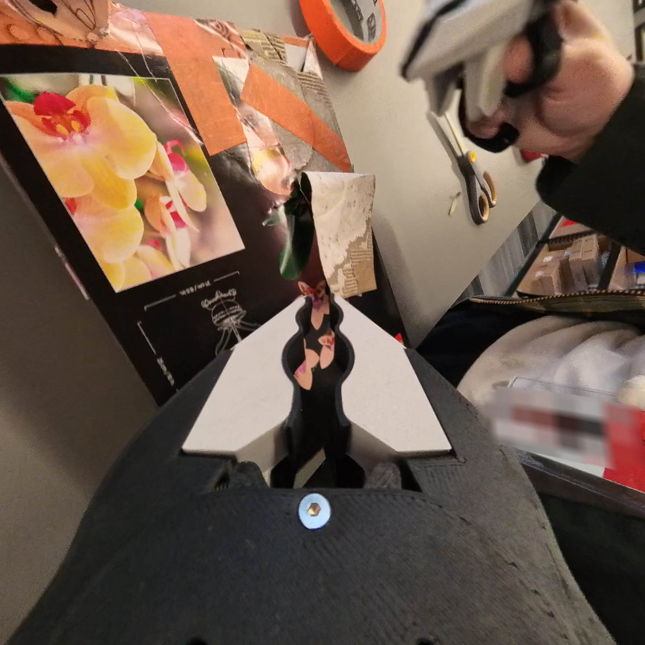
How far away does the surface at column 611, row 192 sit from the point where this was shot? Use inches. Approximately 9.3 in
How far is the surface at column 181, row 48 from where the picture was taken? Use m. Approximately 0.133 m
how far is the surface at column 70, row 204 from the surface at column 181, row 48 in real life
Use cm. Approximately 9.6 cm
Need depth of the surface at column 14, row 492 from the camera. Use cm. Approximately 14.6 cm
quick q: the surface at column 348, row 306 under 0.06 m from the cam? Nope
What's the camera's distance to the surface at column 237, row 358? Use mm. Approximately 92 mm
